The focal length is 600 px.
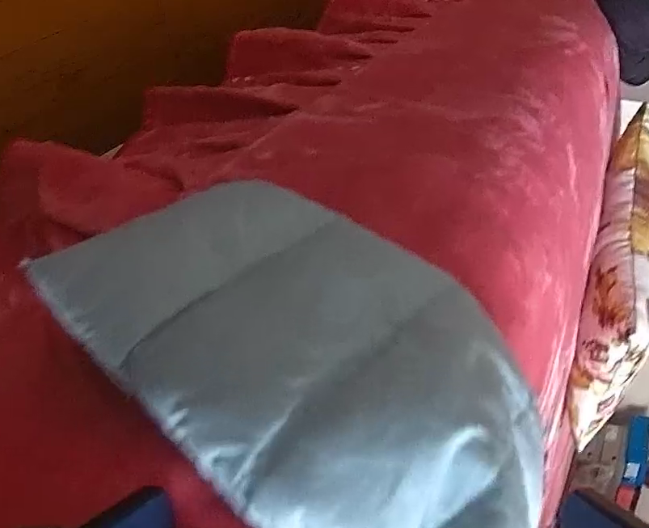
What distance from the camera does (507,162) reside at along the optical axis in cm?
31.4

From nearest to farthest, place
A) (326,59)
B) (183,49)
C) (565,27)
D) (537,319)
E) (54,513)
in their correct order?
(54,513), (537,319), (326,59), (565,27), (183,49)

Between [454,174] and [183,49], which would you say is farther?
[183,49]

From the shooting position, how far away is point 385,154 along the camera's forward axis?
0.306 meters

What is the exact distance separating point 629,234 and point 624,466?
1.832 m

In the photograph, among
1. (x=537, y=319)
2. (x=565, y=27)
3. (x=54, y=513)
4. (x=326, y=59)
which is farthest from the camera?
(x=565, y=27)

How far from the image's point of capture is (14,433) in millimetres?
155

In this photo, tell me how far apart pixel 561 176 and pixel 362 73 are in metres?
0.168

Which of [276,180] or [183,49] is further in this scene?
[183,49]

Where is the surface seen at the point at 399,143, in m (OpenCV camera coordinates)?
(0.039, -0.065, 0.316)

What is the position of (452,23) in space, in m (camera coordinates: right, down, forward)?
(0.126, -0.253, 0.583)

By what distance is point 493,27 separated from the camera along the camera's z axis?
54.8cm

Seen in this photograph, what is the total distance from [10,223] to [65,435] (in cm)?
17.6

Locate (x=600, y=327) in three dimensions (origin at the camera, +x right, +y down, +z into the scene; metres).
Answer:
(0.285, 0.061, 0.579)

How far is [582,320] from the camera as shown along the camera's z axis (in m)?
0.611

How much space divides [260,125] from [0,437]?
261mm

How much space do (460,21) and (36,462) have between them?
580 millimetres

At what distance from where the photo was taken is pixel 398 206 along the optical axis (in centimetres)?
26.7

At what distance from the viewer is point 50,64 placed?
0.565 metres

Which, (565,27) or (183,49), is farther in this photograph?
(183,49)

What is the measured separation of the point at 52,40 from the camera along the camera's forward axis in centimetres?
55.8

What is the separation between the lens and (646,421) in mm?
2148

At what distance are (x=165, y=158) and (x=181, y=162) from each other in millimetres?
13
